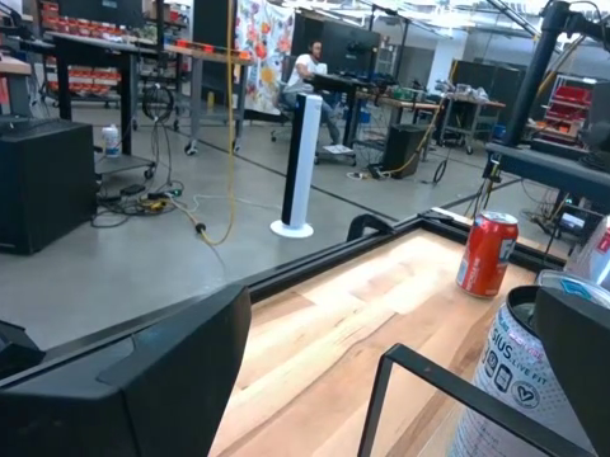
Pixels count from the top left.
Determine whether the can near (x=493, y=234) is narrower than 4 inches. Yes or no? yes
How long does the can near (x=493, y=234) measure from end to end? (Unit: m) 0.126 metres
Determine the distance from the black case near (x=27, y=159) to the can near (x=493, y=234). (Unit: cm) 203.3 centimetres
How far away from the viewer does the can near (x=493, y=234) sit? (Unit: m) 0.584 metres
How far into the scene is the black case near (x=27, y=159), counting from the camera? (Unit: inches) 69.5 inches
